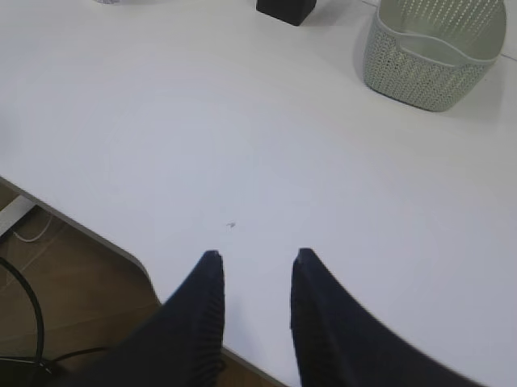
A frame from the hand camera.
Is the basket at column 431, row 48 inside 30 centimeters of the manipulator's finger tips? Write 1 for yes and 0 for no.
0
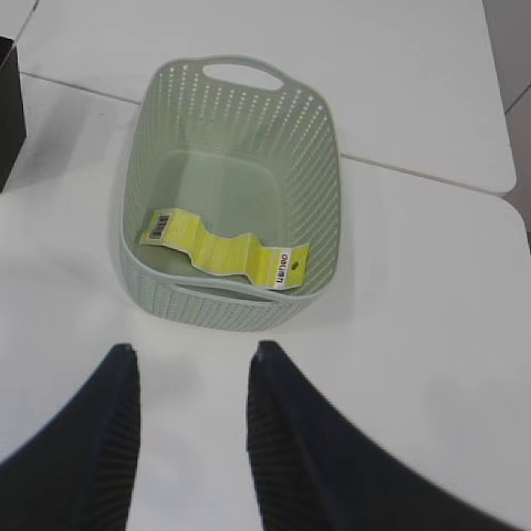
Is the basket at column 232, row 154 inside 79 centimeters of the manipulator's finger tips? Write 1 for yes and 0 for no.
1
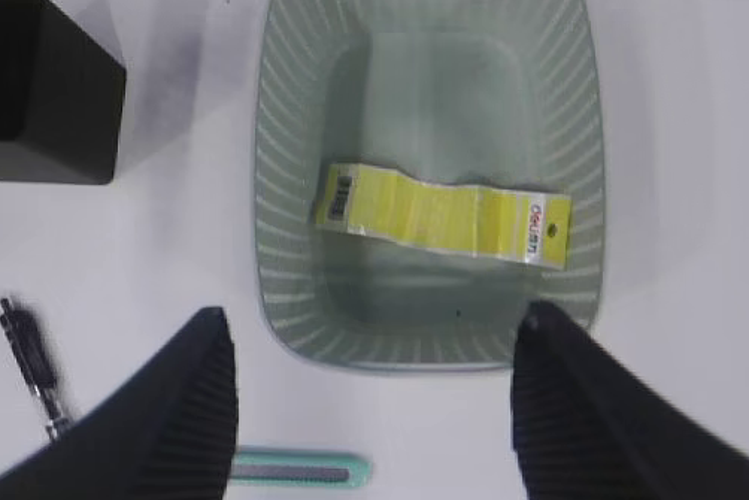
Is the basket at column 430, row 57 inside 66 centimeters of the manipulator's finger tips? Write 1 for yes and 0 for no.
1
